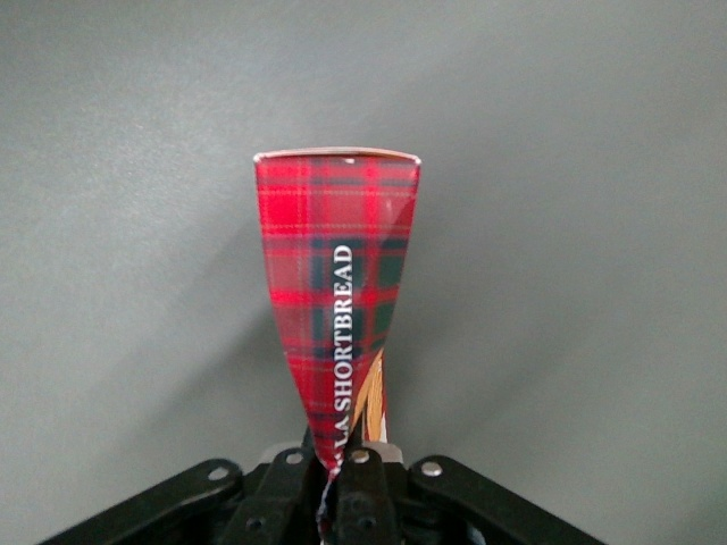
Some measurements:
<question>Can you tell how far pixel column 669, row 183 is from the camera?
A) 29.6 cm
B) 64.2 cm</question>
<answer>A)</answer>
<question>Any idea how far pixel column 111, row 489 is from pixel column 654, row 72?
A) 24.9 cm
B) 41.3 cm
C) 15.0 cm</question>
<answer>B)</answer>
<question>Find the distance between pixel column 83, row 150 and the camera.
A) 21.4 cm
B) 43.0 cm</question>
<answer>A)</answer>
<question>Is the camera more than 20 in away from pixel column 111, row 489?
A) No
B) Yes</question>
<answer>A)</answer>
